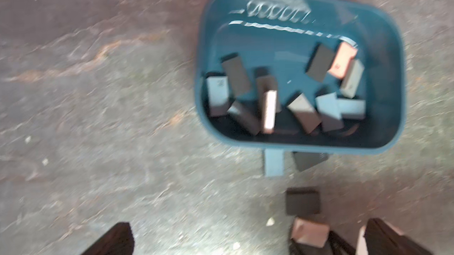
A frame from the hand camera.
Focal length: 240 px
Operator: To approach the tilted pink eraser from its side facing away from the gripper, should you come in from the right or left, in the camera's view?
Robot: Right.
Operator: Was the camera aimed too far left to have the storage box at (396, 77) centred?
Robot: Yes.
